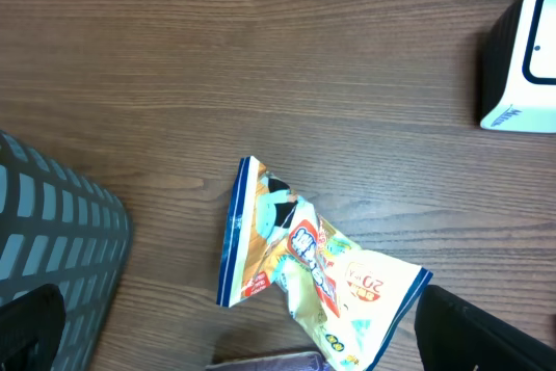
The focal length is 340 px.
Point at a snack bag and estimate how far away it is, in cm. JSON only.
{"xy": [353, 288], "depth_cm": 31.5}
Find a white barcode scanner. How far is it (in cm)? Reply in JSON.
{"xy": [525, 49], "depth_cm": 29.7}
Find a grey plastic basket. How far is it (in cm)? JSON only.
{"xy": [15, 226], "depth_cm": 18.4}
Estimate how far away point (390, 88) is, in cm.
38.7
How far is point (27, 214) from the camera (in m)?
0.19
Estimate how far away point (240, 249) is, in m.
0.29
